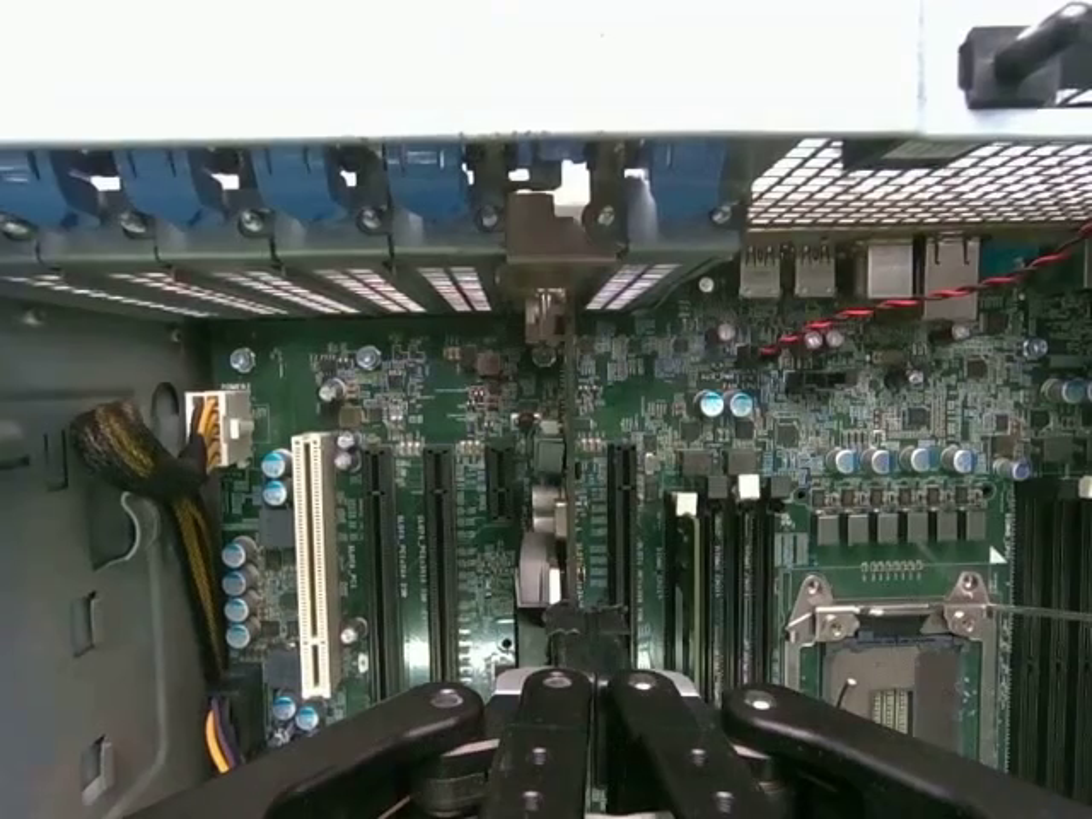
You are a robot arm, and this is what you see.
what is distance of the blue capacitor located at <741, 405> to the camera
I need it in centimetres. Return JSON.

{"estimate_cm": 22.2}

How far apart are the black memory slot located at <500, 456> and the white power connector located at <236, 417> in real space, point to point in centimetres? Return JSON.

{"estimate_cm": 8.4}

